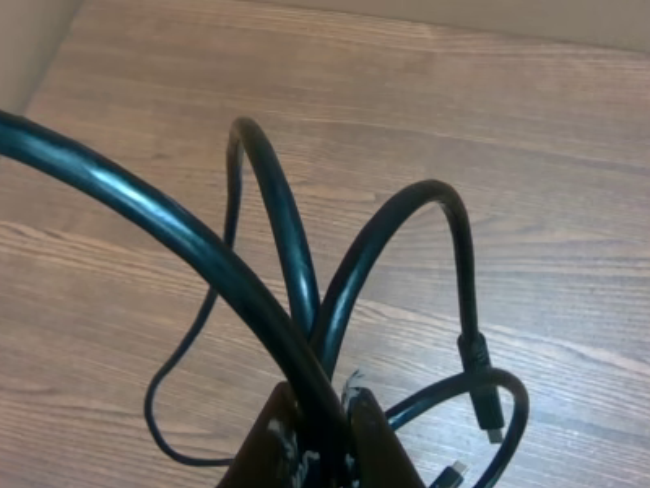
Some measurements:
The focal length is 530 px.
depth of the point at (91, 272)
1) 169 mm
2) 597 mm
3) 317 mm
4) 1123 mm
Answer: 2)
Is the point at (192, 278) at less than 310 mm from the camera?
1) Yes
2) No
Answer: 2)
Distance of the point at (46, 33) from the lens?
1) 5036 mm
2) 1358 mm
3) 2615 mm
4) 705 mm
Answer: 4)
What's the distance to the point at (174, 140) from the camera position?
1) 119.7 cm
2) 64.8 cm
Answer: 2)
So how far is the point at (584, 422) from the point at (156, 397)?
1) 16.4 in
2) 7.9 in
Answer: 1)
